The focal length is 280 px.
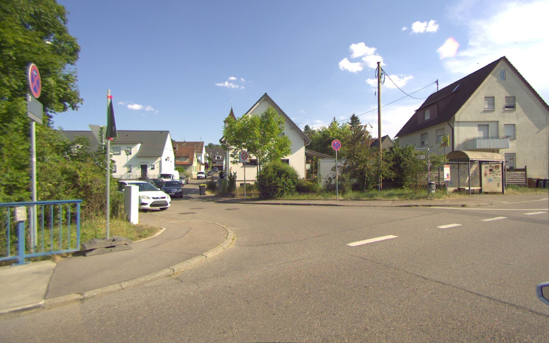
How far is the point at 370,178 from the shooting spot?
19.7 metres

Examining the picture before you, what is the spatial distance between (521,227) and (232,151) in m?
26.0

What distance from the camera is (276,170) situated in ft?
64.5

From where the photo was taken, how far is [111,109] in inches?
214

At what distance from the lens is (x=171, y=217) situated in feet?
33.5

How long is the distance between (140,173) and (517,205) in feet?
166

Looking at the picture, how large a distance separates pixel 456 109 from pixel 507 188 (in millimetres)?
10085

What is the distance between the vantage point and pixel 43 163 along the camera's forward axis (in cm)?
740

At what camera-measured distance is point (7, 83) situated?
9.39 meters

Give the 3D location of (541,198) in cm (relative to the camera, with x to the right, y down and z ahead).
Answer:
(1456, 134, 1550)

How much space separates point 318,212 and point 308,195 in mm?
6665

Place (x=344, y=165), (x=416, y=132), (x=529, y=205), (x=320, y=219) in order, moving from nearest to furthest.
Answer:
1. (x=320, y=219)
2. (x=529, y=205)
3. (x=344, y=165)
4. (x=416, y=132)

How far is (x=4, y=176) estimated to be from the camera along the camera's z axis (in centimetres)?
687

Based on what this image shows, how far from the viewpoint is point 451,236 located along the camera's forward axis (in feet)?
22.5

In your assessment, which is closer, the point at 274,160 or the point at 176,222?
the point at 176,222

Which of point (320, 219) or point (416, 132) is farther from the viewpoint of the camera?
point (416, 132)

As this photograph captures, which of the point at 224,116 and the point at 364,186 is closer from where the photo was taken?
the point at 364,186

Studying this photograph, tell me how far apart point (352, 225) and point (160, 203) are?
9640 millimetres

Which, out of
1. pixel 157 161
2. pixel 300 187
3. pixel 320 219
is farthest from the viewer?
pixel 157 161

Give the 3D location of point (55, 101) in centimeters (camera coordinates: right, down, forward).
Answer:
(-901, -284, 1146)

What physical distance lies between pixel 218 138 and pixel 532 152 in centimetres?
3113

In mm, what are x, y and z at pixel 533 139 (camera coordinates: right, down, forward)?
(24825, -3161, 27238)

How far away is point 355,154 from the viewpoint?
19.9 metres
